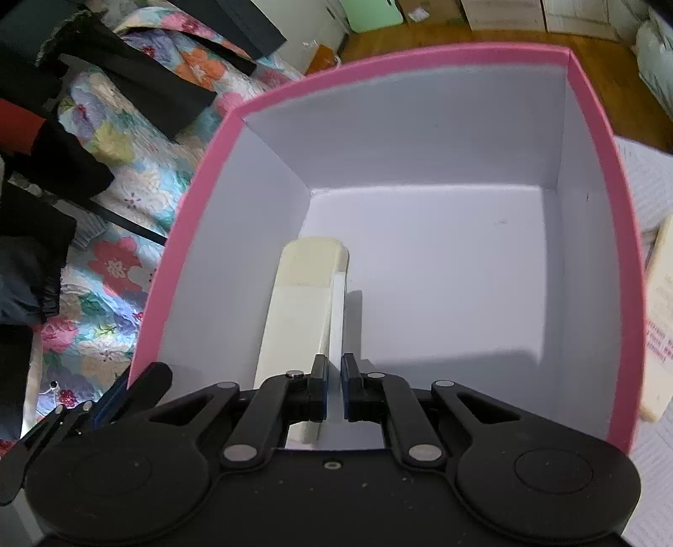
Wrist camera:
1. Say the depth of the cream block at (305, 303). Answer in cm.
21.5 cm
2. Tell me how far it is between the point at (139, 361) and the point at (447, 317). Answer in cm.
18.0 cm
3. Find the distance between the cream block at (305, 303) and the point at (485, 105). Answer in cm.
16.7 cm
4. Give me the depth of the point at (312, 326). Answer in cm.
20.6 cm
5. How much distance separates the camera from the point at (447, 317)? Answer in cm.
18.2 cm
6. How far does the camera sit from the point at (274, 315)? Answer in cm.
22.4 cm
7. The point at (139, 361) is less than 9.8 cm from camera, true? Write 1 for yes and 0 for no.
0
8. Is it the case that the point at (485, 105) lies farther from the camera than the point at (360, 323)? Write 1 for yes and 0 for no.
0
